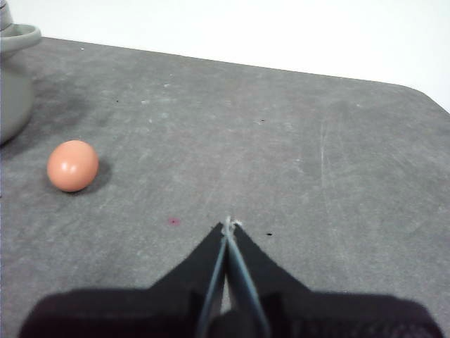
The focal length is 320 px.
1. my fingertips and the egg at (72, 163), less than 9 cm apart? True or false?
false
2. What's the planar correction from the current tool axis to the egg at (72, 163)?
14.2 cm to the left / 2.8 cm down
